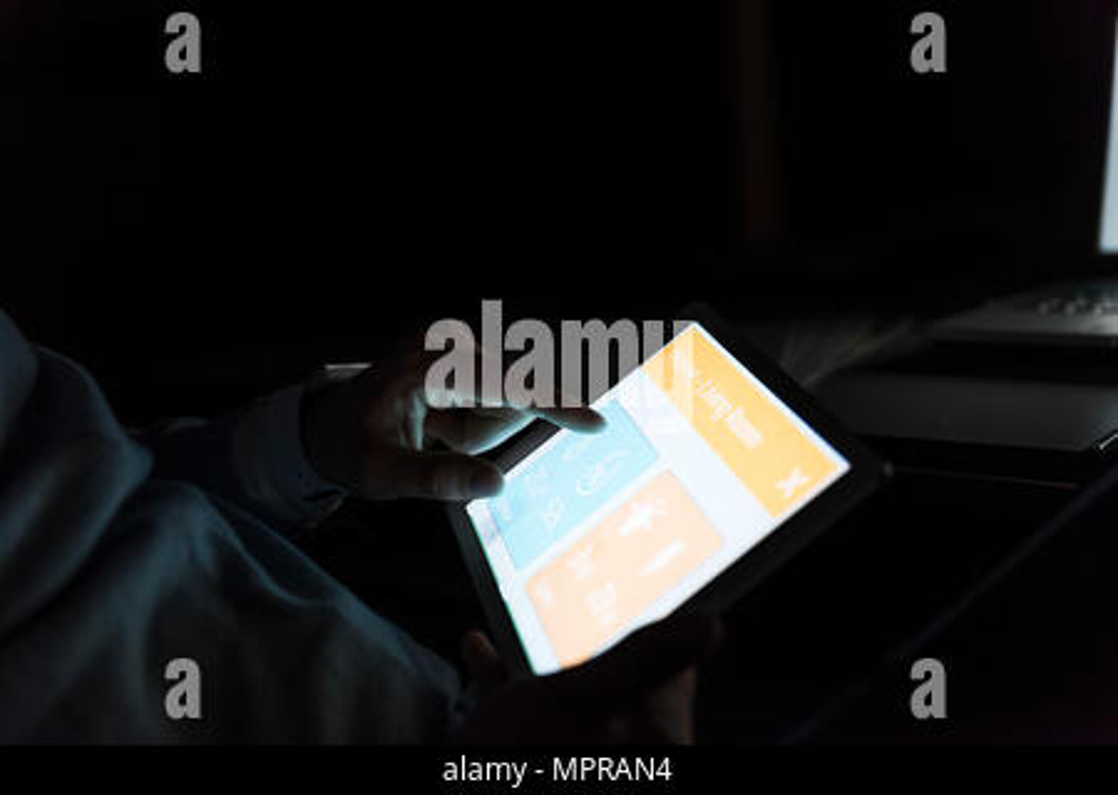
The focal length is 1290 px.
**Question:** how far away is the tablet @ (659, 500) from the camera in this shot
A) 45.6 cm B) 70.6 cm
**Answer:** B)

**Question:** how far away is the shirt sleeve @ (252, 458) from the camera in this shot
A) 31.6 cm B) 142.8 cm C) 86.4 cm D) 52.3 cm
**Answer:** C)

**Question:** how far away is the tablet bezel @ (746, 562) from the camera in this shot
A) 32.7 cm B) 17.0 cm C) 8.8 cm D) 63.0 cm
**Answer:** D)

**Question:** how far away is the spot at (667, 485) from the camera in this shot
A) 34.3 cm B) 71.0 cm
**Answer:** B)

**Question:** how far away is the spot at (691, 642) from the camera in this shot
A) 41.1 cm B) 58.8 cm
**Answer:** B)

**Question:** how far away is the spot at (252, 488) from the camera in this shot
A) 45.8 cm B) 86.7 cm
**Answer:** B)

